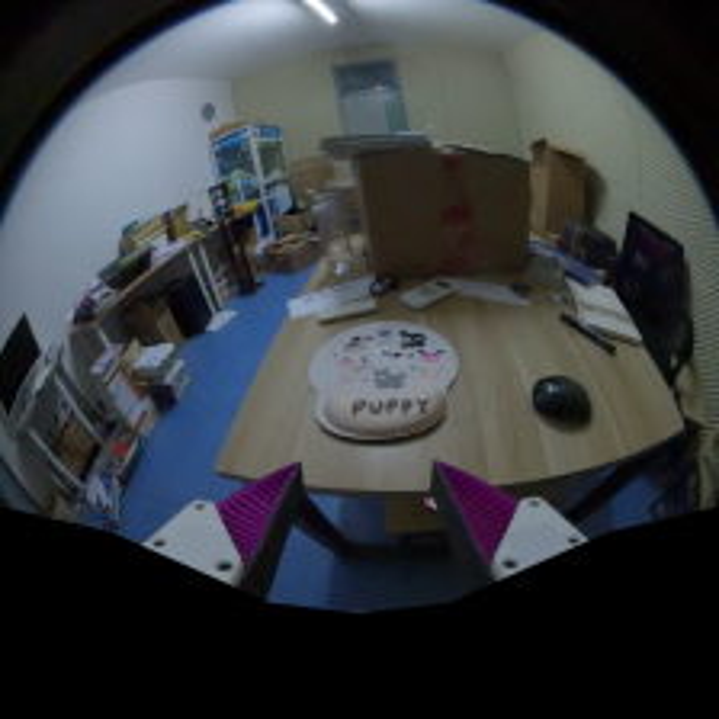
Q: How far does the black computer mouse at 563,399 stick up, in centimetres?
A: 3.6 centimetres
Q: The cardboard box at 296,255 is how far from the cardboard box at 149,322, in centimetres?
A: 158.1 centimetres
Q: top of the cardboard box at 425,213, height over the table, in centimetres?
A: 29.3 centimetres
